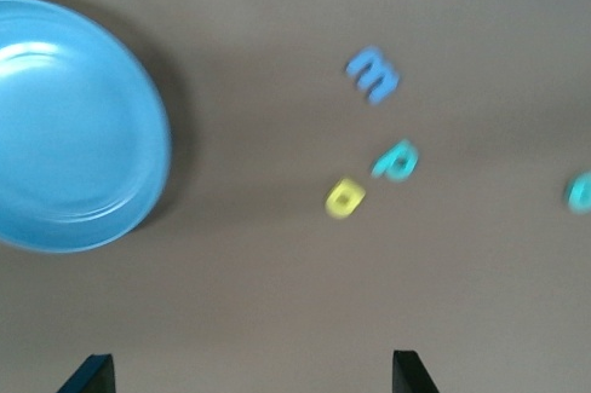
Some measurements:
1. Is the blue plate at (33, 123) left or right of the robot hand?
left
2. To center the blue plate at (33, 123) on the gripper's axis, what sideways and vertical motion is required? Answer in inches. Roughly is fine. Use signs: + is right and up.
[-7, 4]
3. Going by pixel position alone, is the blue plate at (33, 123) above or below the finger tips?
above
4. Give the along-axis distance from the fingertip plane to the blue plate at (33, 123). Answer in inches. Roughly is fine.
8
